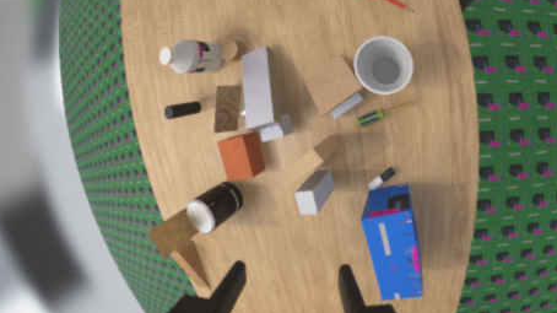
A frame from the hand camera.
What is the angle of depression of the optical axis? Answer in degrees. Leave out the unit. 59
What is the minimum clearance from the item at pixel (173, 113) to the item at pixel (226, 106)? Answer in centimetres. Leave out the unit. 8.4
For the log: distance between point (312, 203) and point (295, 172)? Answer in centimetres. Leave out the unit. 5.1
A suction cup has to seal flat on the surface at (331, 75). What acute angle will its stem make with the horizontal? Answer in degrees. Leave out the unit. 64
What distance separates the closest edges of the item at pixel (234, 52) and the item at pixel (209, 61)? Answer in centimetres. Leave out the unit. 0.9
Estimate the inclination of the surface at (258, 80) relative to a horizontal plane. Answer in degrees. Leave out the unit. 20
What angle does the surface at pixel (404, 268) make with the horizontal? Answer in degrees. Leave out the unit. 0
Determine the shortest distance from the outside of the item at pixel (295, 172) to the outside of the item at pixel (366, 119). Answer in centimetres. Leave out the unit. 4.9
